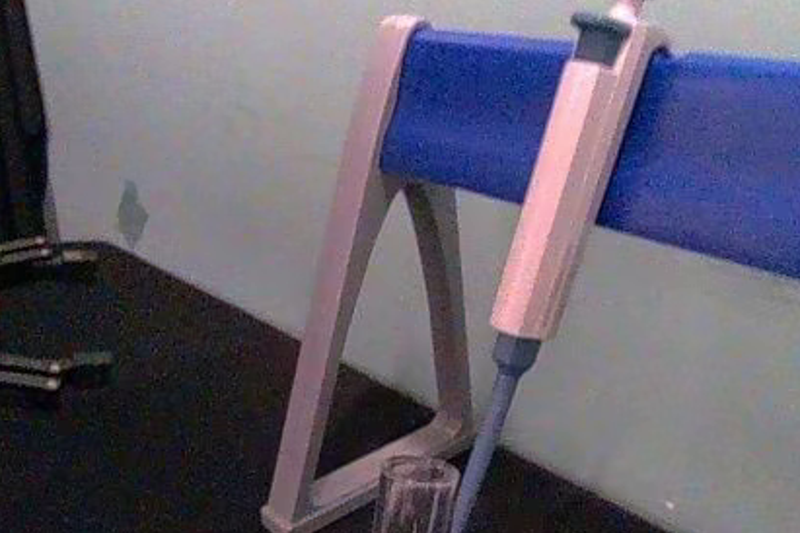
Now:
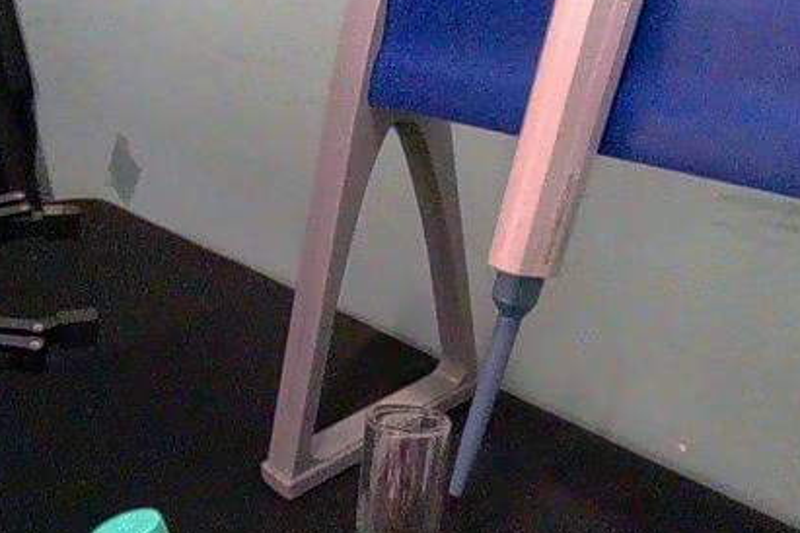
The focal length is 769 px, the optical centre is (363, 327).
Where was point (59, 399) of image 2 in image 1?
[64, 438]
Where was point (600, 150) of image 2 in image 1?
[597, 223]
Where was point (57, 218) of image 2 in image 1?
[76, 264]
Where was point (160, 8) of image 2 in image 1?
[178, 64]
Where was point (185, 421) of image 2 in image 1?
[188, 463]
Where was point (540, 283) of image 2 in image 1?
[538, 344]
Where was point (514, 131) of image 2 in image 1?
[516, 200]
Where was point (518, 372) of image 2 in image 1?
[514, 428]
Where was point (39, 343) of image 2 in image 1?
[55, 384]
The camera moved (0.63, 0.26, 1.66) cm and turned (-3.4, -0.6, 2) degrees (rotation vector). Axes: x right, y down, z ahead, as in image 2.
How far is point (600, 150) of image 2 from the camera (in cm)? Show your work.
Same point in image 1: (597, 223)
Lens distortion: small
Corrected for the turn = (597, 223) rotated by (3.4, 0.6, -2) degrees = (604, 167)
Parallax in y = 167 - 150 = 17 px
Pixels from centre = 167 - 327 = -160 px
Depth = (focal length * move down - pixels from centre * move ahead) / parallax = (769 * 0.26 - (-160) * 1.66) / 17 = (199.94 - (-265.6)) / 17 = 465.54 / 17 = 27.4 cm
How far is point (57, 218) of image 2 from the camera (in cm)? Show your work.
Same point in image 1: (76, 264)
Lens distortion: small
Corrected for the turn = (76, 264) rotated by (3.4, 0.6, -2) degrees = (81, 228)
Parallax in x = 81 - 57 = 24 px
Pixels from centre = 81 - 363 = -282 px
Depth = (focal length * move right - pixels from centre * move ahead) / parallax = (769 * 0.63 - (-282) * 1.66) / 24 = (484.47 - (-468.12)) / 24 = 952.59 / 24 = 39.7 cm
